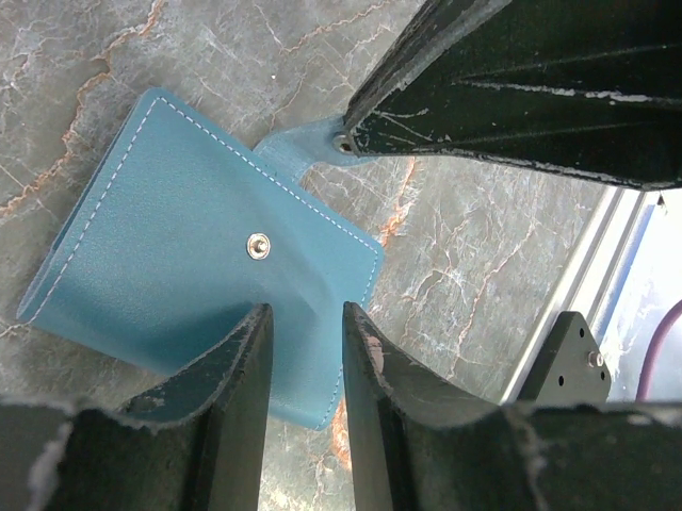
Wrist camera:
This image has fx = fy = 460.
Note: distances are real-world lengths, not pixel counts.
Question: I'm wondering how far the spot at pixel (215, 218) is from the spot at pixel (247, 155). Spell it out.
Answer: one inch

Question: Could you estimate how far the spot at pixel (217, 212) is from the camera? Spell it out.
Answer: six inches

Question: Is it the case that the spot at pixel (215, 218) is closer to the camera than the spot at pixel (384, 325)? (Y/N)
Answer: Y

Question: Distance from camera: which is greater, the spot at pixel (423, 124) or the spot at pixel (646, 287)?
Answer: the spot at pixel (646, 287)

